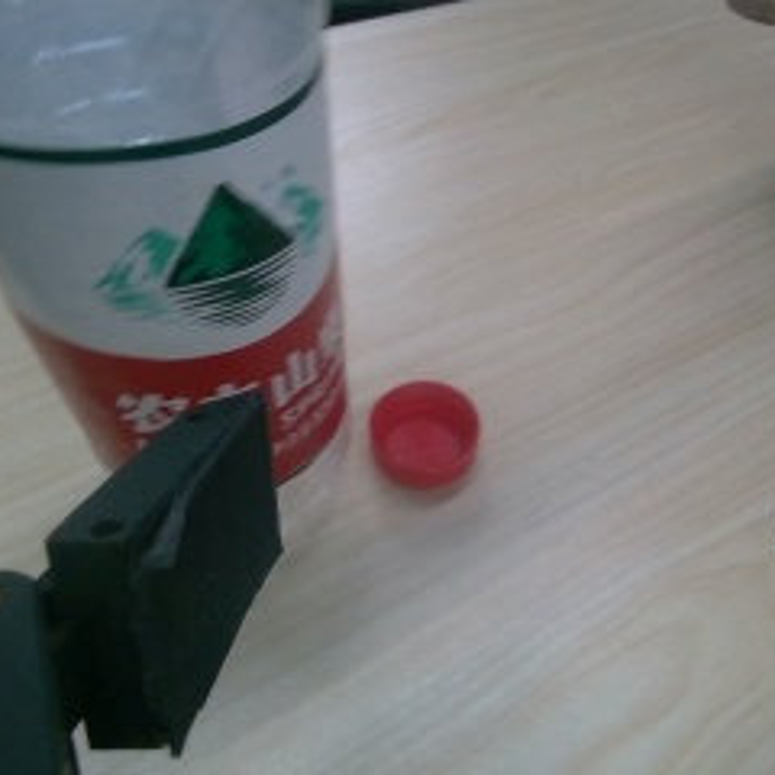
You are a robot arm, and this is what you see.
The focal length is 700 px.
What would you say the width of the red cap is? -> 32 mm
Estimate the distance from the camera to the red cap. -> 216 mm
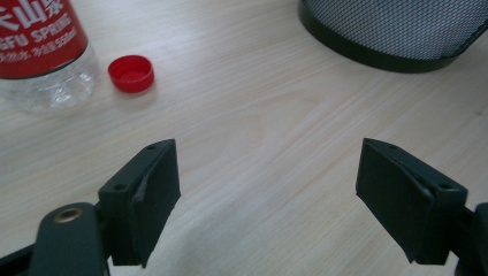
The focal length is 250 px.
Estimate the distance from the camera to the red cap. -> 201 mm
